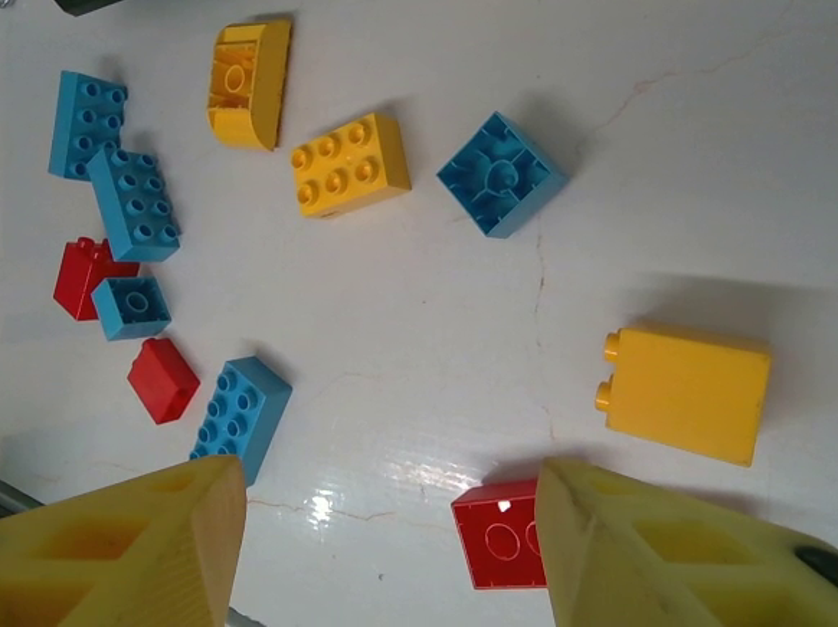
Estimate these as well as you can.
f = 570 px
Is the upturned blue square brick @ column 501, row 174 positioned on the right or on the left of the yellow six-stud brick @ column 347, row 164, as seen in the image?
right
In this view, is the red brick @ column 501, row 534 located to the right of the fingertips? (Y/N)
Y
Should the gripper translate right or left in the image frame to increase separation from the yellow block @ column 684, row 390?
left
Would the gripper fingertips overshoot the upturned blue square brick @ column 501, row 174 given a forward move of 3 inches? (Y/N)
N
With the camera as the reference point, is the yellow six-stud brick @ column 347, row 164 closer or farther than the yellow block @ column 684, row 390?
farther
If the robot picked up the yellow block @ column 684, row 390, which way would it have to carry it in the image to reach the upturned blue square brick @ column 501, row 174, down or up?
up
